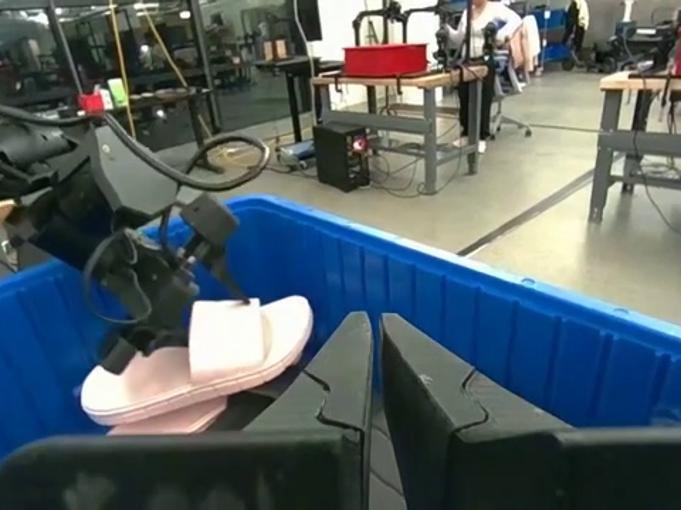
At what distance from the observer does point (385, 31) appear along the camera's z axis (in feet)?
12.621

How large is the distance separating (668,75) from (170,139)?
4543 millimetres

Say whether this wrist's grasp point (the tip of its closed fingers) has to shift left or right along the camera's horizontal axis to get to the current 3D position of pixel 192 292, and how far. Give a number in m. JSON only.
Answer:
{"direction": "left", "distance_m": 0.137}

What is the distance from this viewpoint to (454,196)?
3520 millimetres

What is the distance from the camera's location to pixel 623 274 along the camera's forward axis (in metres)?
2.366

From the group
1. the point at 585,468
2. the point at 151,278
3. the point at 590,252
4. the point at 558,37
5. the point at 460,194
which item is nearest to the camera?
the point at 585,468

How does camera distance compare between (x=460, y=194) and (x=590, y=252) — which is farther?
(x=460, y=194)

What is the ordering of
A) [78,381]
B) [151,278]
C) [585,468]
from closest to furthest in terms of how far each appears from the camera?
1. [585,468]
2. [151,278]
3. [78,381]

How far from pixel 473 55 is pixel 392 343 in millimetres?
4131

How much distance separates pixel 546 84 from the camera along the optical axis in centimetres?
640.9

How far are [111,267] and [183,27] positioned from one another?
5.256 m

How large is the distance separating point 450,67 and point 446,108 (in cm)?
48.7

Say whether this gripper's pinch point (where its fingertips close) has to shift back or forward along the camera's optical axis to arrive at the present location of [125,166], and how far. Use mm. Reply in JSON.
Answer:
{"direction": "forward", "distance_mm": 237}

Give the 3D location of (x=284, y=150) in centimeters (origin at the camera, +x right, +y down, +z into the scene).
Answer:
(-55.4, -103.0, 458.5)

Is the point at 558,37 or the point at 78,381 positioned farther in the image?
the point at 558,37

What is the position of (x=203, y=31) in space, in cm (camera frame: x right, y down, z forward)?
(-145.4, -237.3, 488.5)

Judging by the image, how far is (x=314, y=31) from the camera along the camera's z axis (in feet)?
13.531

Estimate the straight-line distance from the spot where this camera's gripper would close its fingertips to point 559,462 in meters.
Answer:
0.073

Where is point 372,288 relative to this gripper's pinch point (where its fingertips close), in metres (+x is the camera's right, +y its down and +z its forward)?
(0.021, 0.015, 0.350)

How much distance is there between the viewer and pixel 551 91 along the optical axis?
6.072 m

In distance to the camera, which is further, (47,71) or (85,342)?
(47,71)

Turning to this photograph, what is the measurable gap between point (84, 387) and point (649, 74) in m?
2.999

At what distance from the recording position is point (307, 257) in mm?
534

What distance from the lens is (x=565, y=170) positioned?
379.8 cm

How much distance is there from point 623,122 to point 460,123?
1.337m

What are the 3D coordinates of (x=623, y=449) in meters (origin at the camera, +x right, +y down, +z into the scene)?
(0.022, 0.015, 0.036)

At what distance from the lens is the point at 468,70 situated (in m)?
3.508
